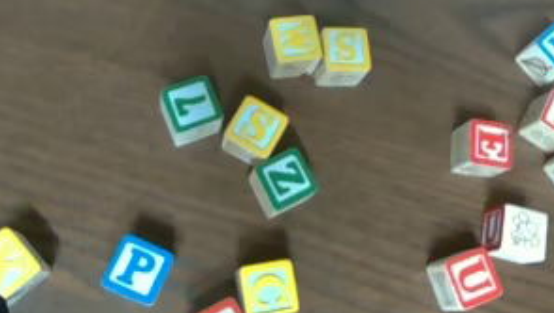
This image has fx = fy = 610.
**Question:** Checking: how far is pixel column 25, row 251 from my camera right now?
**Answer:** 33.3 centimetres

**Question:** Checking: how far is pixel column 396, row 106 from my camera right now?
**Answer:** 42.1 centimetres

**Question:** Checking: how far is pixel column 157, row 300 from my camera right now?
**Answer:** 36.7 centimetres

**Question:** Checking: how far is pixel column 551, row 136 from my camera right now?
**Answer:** 41.1 centimetres

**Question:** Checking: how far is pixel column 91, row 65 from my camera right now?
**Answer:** 39.4 centimetres

